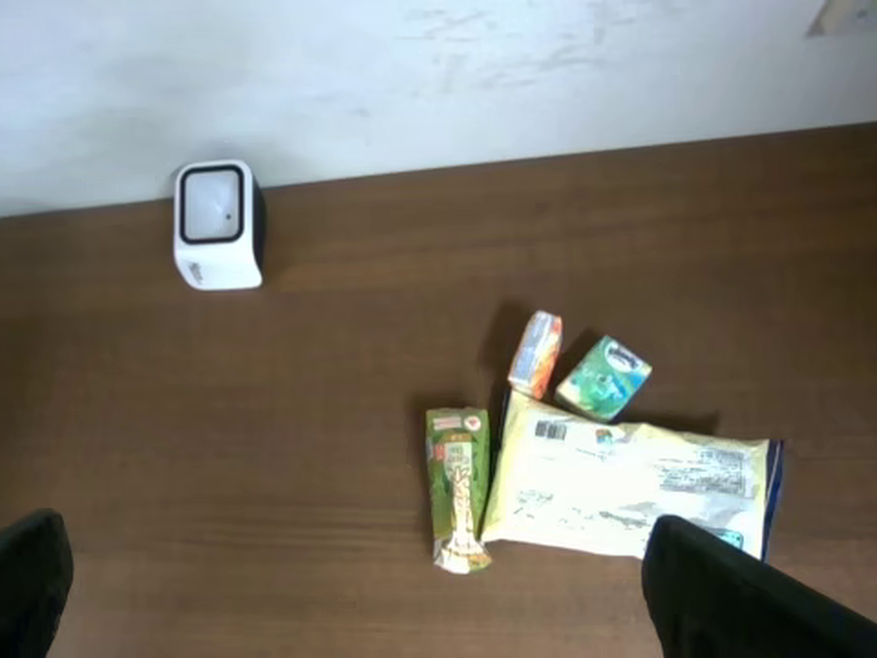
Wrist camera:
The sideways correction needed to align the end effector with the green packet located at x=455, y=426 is 87 mm right.
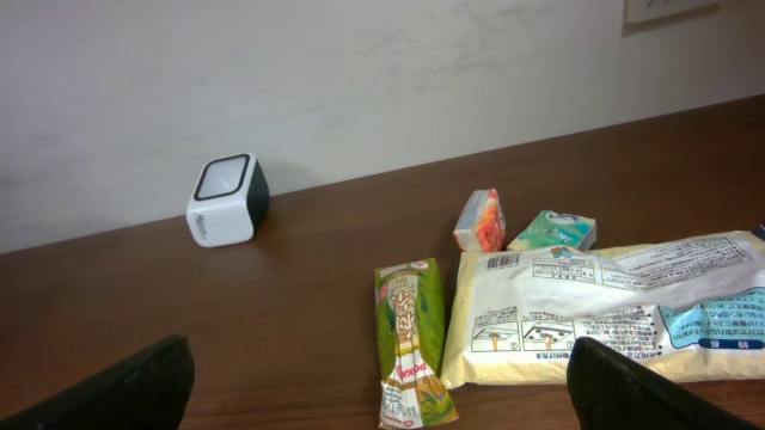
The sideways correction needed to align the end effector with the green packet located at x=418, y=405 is 23 mm right.
